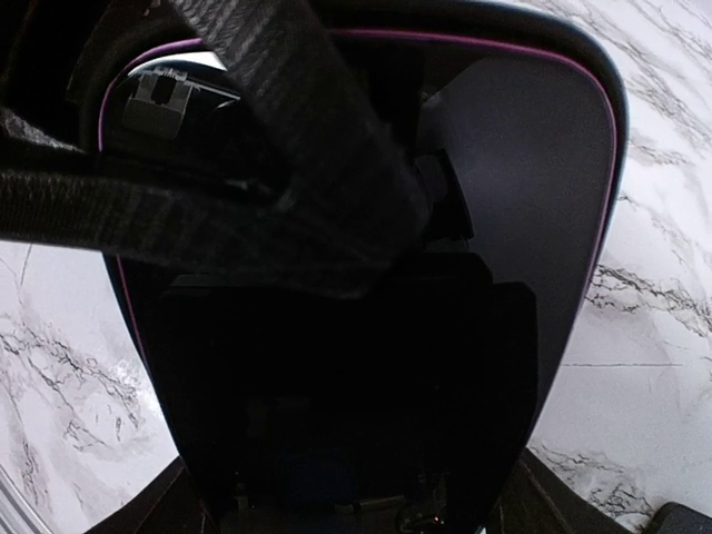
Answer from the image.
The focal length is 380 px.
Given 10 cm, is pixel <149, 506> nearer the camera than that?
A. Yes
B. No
A. Yes

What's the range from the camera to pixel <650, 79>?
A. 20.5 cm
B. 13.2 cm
A. 20.5 cm

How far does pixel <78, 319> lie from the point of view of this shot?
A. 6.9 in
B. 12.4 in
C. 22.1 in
A. 6.9 in

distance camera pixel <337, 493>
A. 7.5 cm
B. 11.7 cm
A. 7.5 cm

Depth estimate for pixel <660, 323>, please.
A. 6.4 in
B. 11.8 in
A. 6.4 in

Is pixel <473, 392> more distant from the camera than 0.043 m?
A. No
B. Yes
B. Yes

